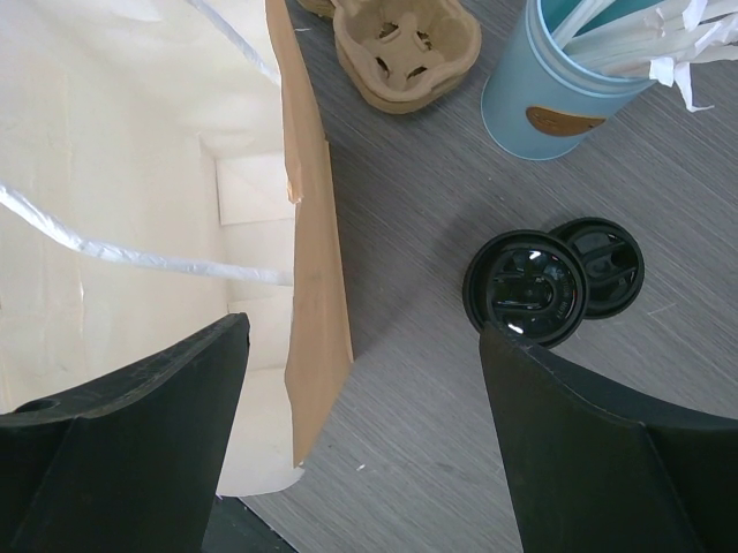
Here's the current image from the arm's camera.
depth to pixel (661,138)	0.421m
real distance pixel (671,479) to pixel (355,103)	0.423m
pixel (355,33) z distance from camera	0.376m
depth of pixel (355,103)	0.431m
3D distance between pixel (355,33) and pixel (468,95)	0.122m
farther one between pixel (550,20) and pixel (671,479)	pixel (550,20)
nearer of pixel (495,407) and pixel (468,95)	pixel (495,407)
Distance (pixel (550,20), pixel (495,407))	0.329m
